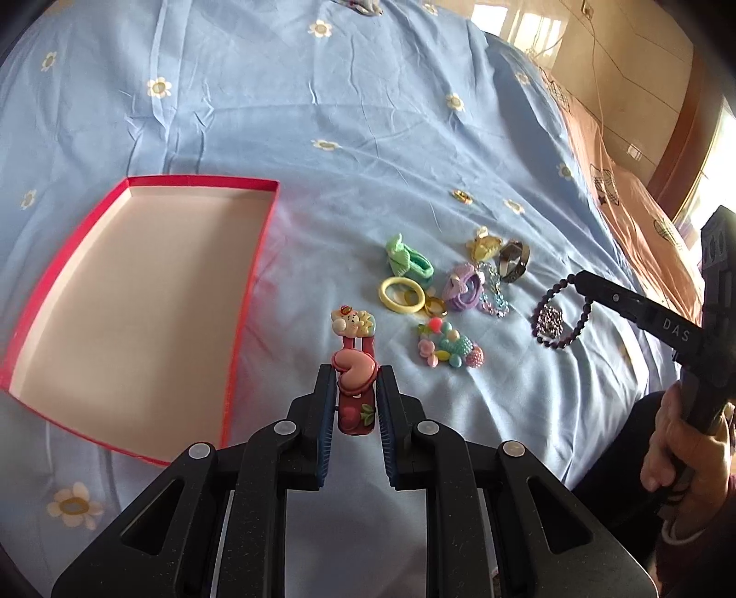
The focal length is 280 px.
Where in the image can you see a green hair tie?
[407,262]

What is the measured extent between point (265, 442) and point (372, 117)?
53.9 centimetres

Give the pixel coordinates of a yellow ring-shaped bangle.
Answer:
(403,295)

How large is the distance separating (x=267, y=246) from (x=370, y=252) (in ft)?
0.33

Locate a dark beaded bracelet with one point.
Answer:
(559,318)

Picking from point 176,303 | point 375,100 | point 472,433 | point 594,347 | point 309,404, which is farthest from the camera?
point 375,100

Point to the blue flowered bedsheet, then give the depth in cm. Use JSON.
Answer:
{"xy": [350, 152], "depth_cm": 39.1}

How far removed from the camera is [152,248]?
0.22 m

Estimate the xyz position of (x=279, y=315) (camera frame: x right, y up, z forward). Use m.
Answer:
(-0.056, -0.010, 0.207)

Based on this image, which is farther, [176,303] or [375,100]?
[375,100]

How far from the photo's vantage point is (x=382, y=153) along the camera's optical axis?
41.5cm

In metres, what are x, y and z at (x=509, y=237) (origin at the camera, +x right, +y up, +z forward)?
(0.205, 0.086, 0.329)

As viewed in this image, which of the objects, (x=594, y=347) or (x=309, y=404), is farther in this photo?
(x=594, y=347)

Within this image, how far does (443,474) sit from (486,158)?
2.080 feet

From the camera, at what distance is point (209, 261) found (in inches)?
8.93

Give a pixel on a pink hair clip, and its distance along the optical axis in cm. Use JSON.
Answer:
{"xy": [355, 368], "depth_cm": 11.4}

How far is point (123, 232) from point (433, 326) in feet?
1.07

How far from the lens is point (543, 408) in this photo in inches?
6.91

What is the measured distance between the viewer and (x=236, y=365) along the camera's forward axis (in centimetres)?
17.4

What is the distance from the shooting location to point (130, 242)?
0.22 m

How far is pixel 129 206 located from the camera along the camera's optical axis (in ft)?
0.81

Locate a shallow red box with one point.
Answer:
(258,258)

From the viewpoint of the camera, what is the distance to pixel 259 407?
16.0 centimetres
